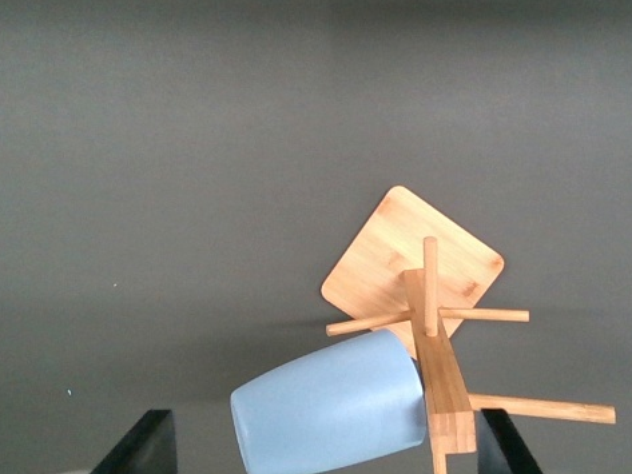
- what is distance of pixel 278,216 to the camera
A. 92 cm
B. 42 cm
C. 28 cm
D. 62 cm
- D.
- What is the distance between pixel 278,216 and pixel 328,122, measured point to point?
A. 6 cm
B. 12 cm
C. 2 cm
D. 3 cm
- B.
- Tell me the distance between the camera and pixel 285,263.
A. 63 cm
B. 149 cm
C. 97 cm
D. 229 cm
- A.
- What's the depth to pixel 44,38?
A. 106 cm
B. 62 cm
- B.
- Kindly provide the distance between pixel 285,263 and pixel 628,469.
A. 158 cm
B. 90 cm
C. 51 cm
D. 280 cm
- C.
- Please tell me the depth of pixel 623,123 as seen from the camera.
A. 56 cm
B. 114 cm
C. 27 cm
- A.
- What's the distance to pixel 328,122 from the camera position?
A. 412 cm
B. 113 cm
C. 216 cm
D. 59 cm
- D.
